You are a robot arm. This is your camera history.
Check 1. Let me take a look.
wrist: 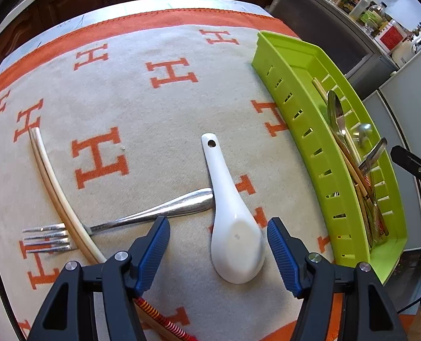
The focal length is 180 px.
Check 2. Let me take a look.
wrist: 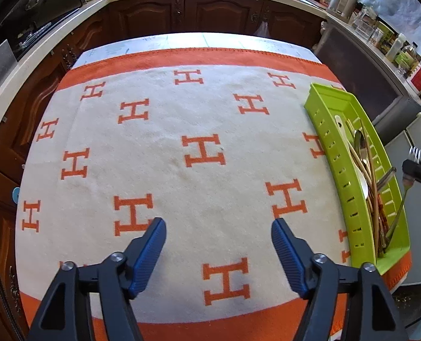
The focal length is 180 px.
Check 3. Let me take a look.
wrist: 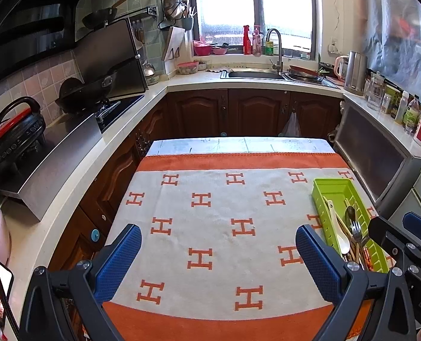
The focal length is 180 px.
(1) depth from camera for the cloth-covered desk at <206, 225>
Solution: roughly 37.9 centimeters
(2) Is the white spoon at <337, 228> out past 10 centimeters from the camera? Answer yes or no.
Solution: yes
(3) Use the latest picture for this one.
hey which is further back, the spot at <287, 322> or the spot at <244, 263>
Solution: the spot at <244, 263>
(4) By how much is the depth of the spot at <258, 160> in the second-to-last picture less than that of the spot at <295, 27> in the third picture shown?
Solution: 90.4 centimeters
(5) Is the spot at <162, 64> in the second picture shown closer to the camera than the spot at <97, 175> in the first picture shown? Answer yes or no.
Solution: no
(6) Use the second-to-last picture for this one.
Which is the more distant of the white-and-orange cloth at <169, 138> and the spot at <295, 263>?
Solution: the white-and-orange cloth at <169, 138>
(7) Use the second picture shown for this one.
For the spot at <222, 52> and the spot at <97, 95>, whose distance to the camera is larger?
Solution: the spot at <222, 52>
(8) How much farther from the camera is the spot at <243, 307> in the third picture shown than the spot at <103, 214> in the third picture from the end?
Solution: 12.4 centimeters
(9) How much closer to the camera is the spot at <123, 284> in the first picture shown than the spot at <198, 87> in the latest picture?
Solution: 90.9 centimeters
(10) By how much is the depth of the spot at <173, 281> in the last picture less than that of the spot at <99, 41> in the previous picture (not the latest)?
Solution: 24.6 centimeters
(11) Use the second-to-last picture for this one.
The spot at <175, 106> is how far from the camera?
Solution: roughly 24.9 centimeters
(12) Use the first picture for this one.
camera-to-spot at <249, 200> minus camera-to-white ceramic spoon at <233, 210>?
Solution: roughly 2.3 centimeters
